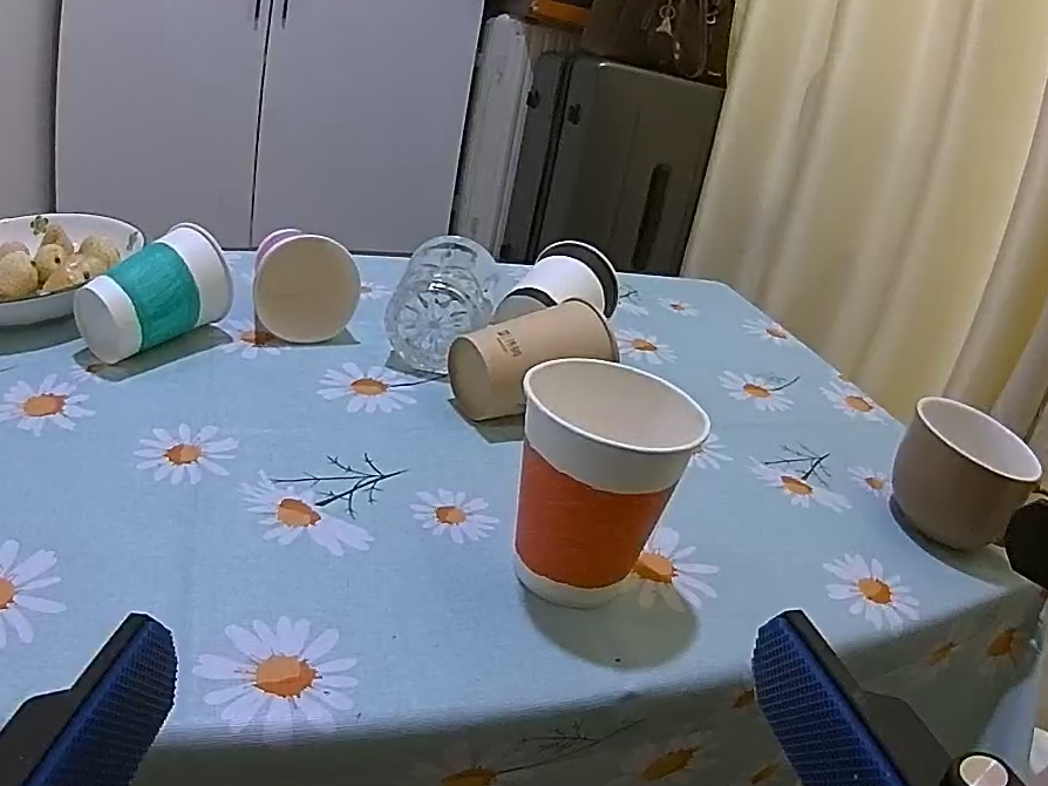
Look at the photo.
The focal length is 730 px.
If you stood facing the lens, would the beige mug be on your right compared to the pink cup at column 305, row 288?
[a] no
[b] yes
[a] no
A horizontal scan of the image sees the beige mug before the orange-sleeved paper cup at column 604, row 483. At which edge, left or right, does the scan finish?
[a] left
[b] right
[a] left
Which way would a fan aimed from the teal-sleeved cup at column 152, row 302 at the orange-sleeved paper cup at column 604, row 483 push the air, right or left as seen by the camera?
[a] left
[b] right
[b] right
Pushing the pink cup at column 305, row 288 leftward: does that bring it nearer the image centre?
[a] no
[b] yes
[a] no
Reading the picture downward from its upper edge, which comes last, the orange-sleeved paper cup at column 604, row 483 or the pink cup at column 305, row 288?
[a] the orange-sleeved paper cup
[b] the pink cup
[a] the orange-sleeved paper cup
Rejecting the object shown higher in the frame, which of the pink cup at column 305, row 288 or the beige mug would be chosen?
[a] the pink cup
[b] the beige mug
[b] the beige mug
